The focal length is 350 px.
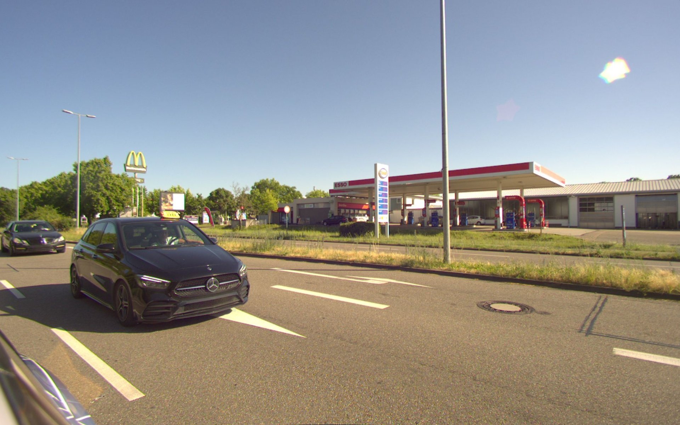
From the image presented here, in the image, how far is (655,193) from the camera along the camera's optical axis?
42647 millimetres

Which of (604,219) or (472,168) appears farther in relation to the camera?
(604,219)

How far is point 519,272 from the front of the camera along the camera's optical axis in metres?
7.96

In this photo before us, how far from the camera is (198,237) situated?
661 cm

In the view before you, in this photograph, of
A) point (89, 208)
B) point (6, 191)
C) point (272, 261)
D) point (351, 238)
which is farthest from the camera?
point (89, 208)

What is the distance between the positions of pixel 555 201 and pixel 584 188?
476 centimetres

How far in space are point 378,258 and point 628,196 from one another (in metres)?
49.0

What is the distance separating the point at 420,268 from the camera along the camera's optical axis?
371 inches

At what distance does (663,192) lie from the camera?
42.0 metres

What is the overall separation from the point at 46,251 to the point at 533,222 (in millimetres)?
44016

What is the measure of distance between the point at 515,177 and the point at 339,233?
1862 cm

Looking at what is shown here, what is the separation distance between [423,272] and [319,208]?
47.9 meters

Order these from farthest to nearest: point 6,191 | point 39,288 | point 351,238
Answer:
1. point 6,191
2. point 351,238
3. point 39,288

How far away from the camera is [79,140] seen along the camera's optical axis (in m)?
29.9

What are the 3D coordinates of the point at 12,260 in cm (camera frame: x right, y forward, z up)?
(-1258, 1381, -186)

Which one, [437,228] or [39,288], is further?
[437,228]

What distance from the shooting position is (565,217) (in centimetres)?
4958

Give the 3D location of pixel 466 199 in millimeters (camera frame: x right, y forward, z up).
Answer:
(21405, 57344, 1889)

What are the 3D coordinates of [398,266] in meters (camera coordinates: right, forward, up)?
(1.75, 9.75, -1.48)

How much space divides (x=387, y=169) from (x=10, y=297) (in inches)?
1106

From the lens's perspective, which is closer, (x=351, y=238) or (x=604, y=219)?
(x=351, y=238)

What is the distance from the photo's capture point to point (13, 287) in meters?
7.90

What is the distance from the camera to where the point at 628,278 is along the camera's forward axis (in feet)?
22.3
